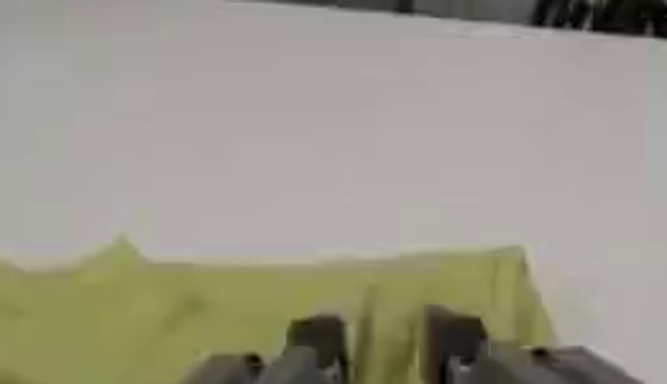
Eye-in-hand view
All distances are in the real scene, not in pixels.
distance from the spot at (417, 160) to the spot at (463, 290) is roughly twelve centimetres
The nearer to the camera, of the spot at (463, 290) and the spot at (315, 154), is the spot at (463, 290).
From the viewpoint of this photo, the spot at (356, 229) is thirty-six centimetres away.
